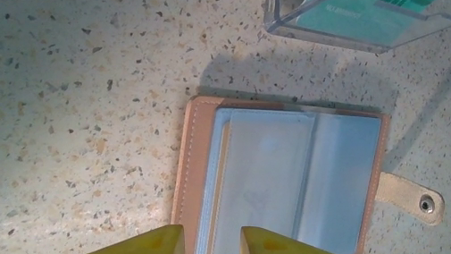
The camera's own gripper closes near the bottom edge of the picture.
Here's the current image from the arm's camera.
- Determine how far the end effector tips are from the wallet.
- 100 millimeters
